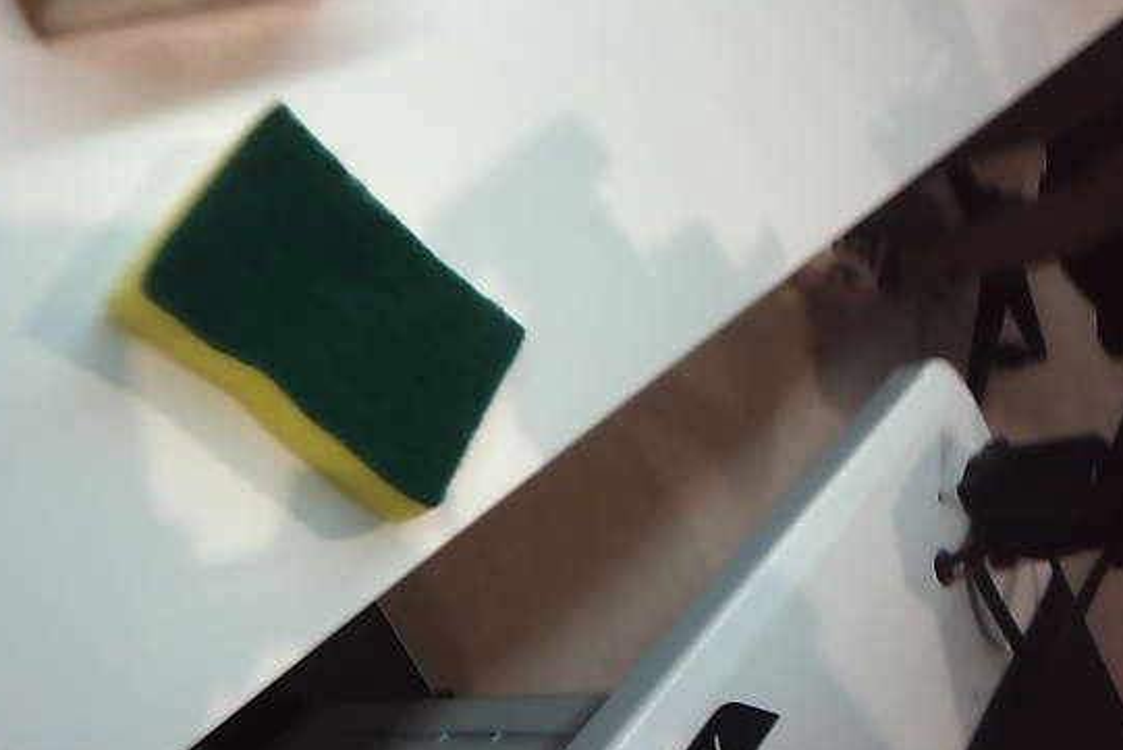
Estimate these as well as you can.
> Planning a pinch grasp on the sponge at pixel (329, 302): how wide is it? (Unit: cm)
7.0 centimeters
> What does the sponge at pixel (329, 302) measure lengthwise? (Unit: cm)
10.2 centimeters
